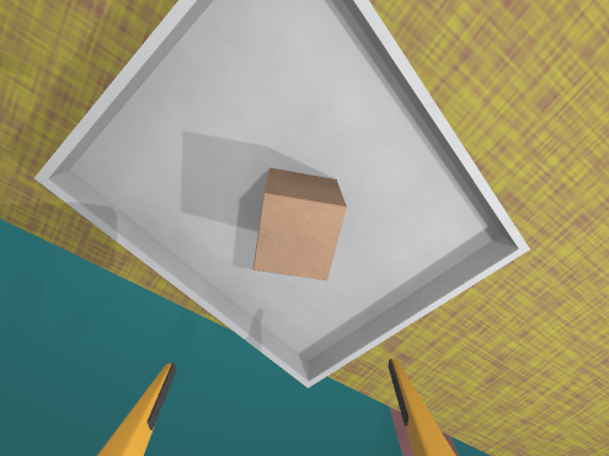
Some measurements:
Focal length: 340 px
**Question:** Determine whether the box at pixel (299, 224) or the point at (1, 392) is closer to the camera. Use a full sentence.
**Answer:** Out of the box at pixel (299, 224) and the point at (1, 392), closest to the camera is the box at pixel (299, 224).

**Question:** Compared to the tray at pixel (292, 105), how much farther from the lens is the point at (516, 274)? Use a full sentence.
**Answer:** Along the optical axis, the point at (516, 274) is offset behind the tray at pixel (292, 105) by 76 mm.

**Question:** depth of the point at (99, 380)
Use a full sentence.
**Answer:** The camera sees the point at (99, 380) at a depth of 1487 mm.

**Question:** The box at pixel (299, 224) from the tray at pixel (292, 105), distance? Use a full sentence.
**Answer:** Measured in 3D, the distance from the box at pixel (299, 224) to the tray at pixel (292, 105) is 95 mm.

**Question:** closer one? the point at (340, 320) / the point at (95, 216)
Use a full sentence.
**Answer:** The nearer to the camera, of the point at (340, 320) and the point at (95, 216), is the point at (95, 216).

